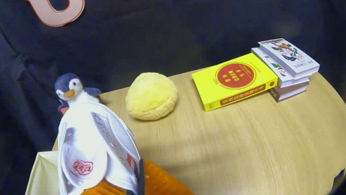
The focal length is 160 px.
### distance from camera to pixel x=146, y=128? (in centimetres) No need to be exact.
approximately 49 cm

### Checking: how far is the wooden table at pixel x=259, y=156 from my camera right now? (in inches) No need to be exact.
approximately 14 in

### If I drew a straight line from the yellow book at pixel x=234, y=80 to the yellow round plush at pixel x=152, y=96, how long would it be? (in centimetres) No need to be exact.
approximately 26 cm

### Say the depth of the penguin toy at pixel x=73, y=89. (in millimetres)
approximately 455 mm

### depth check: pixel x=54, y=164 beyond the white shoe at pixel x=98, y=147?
yes

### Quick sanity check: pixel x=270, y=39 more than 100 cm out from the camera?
no

